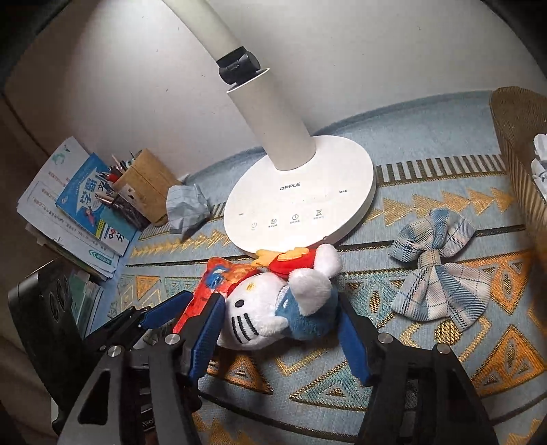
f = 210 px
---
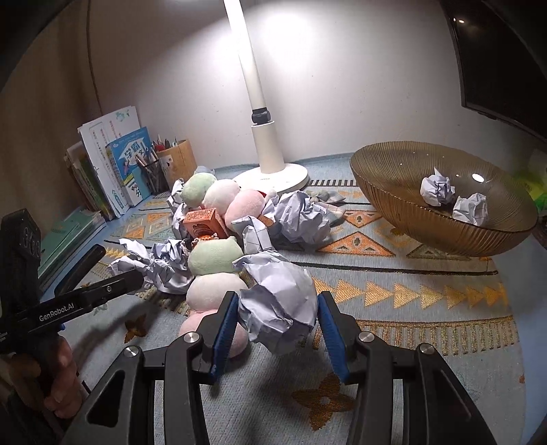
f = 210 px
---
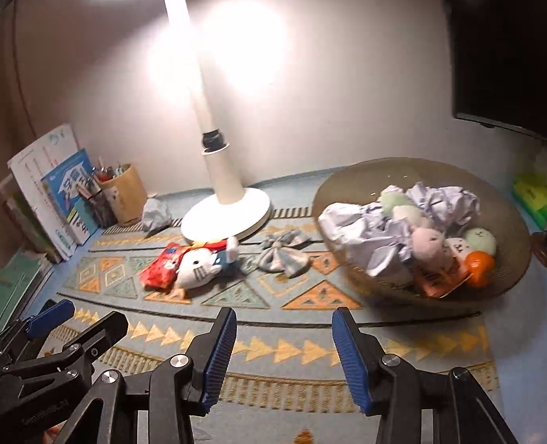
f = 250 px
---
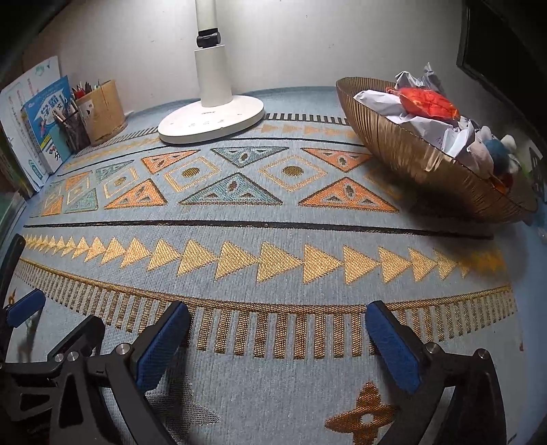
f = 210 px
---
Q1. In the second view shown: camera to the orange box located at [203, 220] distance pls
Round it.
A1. 8in

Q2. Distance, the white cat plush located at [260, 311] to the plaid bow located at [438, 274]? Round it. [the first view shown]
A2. 4in

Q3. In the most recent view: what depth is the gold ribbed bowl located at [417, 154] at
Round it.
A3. 4in

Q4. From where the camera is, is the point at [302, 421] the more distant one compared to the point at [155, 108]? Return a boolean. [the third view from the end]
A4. false

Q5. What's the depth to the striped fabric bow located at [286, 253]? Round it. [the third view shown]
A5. 12in

